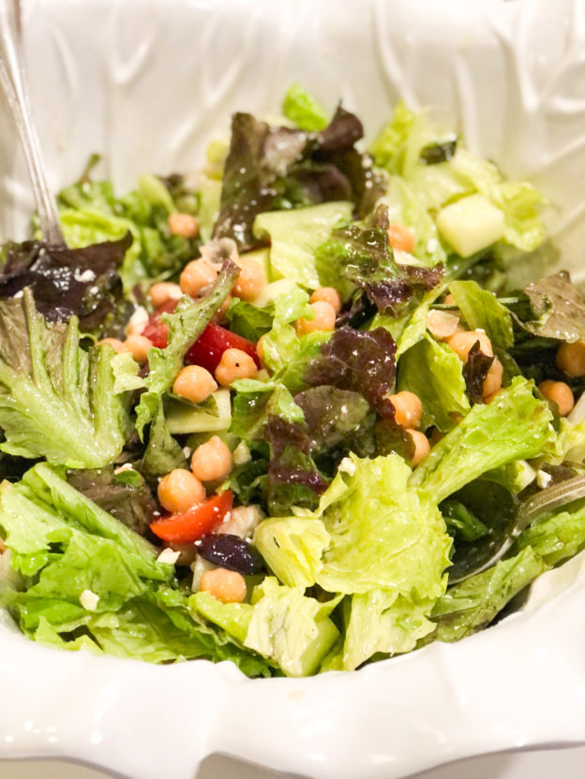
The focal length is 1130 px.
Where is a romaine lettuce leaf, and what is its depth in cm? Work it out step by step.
Pixel: (382, 533)
Endpoints: (351, 458), (420, 598)
Span in the image = √((420 - 351)² + (598 - 458)²) = 156 px
Real span ≈ 3.6 cm
Depth = focal length × real span / span in the image = 1130 × 3.6 / 156 = 26.1 cm
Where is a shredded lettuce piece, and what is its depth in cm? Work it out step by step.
Pixel: (181, 343)
Endpoints: (136, 429), (228, 260)
Span in the image = √((228 - 136)² + (429 - 260)²) = 192 px
Real span ≈ 4.8 cm
Depth = focal length × real span / span in the image = 1130 × 4.8 / 192 = 28.2 cm
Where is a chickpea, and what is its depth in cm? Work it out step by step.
Pixel: (180, 491)
Endpoints: (158, 494), (203, 487)
Span in the image = √((203 - 158)² + (494 - 487)²) = 46 px
Real span ≈ 1.1 cm
Depth = focal length × real span / span in the image = 1130 × 1.1 / 46 = 27.0 cm
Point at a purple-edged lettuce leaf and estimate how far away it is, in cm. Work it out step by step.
Pixel: (291, 172)
Endpoints: (221, 191), (366, 155)
Span in the image = √((366 - 221)² + (191 - 155)²) = 149 px
Real span ≈ 4.6 cm
Depth = focal length × real span / span in the image = 1130 × 4.6 / 149 = 34.9 cm
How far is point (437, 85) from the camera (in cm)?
35.6
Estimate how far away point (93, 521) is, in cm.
26.3
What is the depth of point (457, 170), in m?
0.346
